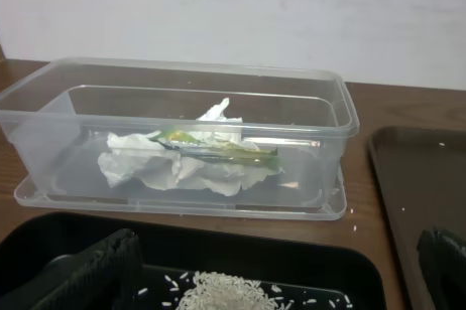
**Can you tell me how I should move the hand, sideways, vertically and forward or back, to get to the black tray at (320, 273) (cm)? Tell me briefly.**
Go 3.2 centimetres right, 13.7 centimetres down and 10.5 centimetres forward.

